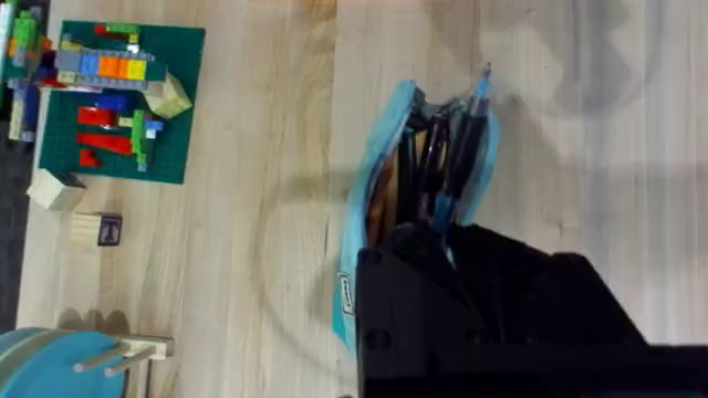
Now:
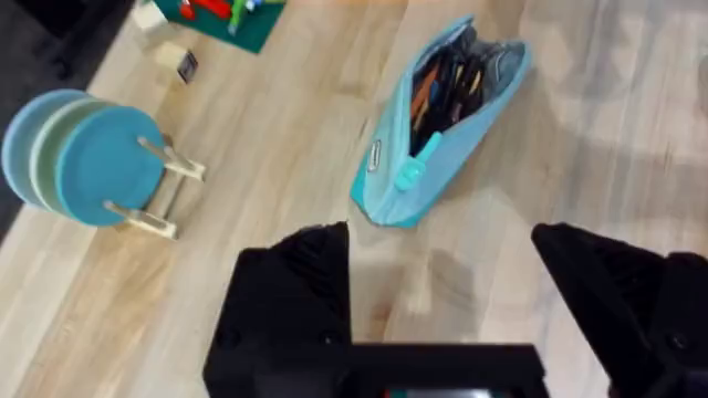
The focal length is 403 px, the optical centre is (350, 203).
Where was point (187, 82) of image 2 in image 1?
[117, 242]
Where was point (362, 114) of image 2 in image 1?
[320, 221]
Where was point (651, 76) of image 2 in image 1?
[669, 54]
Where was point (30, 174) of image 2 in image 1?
out of view
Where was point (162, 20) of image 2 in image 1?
[62, 189]
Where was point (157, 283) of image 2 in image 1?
out of view
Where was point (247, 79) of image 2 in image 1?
[179, 217]
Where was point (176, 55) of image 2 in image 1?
[92, 226]
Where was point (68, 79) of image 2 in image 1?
hidden
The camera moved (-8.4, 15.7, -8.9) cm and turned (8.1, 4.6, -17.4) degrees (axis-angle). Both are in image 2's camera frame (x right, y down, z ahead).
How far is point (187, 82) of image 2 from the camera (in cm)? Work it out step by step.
Same point in image 1: (117, 242)
Lens distortion: small
Without the rotation = (117, 242) rotated by (-8.1, -4.6, 17.4) degrees = (59, 221)
Parallax in y = 221 − 82 = 139 px
Pixels from centre = 221 − 203 = 18 px
Depth = (focal length × move down − pixels from centre × move ahead) / parallax = (403 × 15.7 − 18 × (-8.9)) / 139 = (6327.1 − (-160.2)) / 139 = 6487.3 / 139 = 46.7 cm
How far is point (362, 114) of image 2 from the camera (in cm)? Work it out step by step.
Same point in image 1: (320, 221)
Lens distortion: small
Without the rotation = (320, 221) rotated by (-8.1, -4.6, 17.4) degrees = (274, 263)
Parallax in y = 263 − 114 = 149 px
Pixels from centre = 263 − 203 = 60 px
Depth = (focal length × move down − pixels from centre × move ahead) / parallax = (403 × 15.7 − 60 × (-8.9)) / 149 = (6327.1 − (-534)) / 149 = 6861.1 / 149 = 46.0 cm
